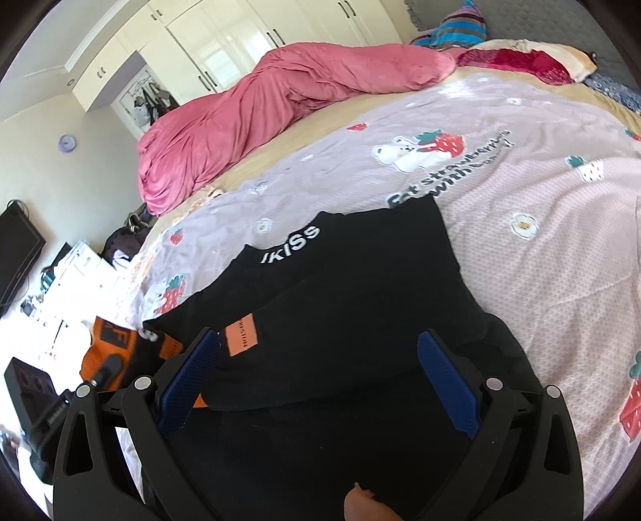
<question>Straight-line distance, the black sweatshirt at column 361, row 281 to the spot at column 433, row 360?</question>
<answer>Roughly 149 mm.</answer>
<question>Relative to the camera, is the spot at column 433, row 360 farther off than the black sweatshirt at column 361, row 281? (Y/N)</question>
<answer>N.</answer>
<question>For this image, determine the depth of the spot at column 290, row 408.</question>
<answer>Roughly 185 mm.</answer>
<question>Between the spot at column 500, row 237 and the spot at column 468, row 237, how far is it?</question>
<answer>Roughly 35 mm.</answer>
<question>Distance of the spot at column 126, row 214 from camera < 1100 mm? (Y/N)</question>
<answer>N.</answer>
<question>Say the depth of the spot at column 421, row 68.</question>
<answer>Roughly 599 mm.</answer>
